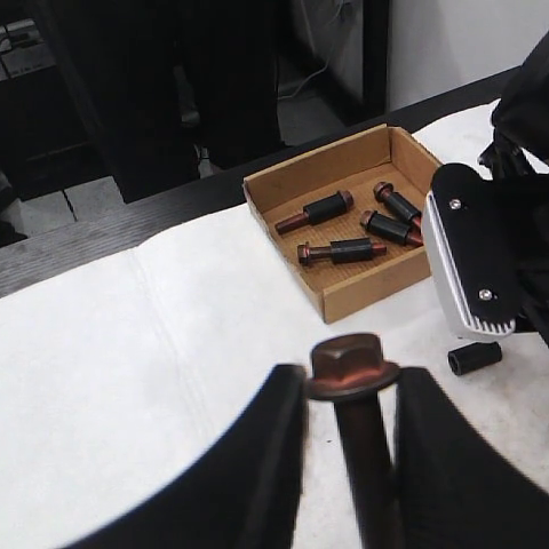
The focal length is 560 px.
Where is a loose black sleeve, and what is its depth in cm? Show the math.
Location: (475, 359)
Edges: (450, 365), (500, 347)
Apparent span = √((500 − 450)² + (365 − 347)²) = 53 px
Actual span ≈ 3.6 cm
Distance from the camera = focal length × actual span ÷ apparent span = 560 × 3.6 ÷ 53 = 38.0 cm
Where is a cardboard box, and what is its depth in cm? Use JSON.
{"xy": [340, 299], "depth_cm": 41.4}
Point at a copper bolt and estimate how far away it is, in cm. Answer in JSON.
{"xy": [351, 364], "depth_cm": 11.4}
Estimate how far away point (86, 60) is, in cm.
80.0
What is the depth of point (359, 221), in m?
0.51
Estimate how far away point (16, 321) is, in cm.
44.6
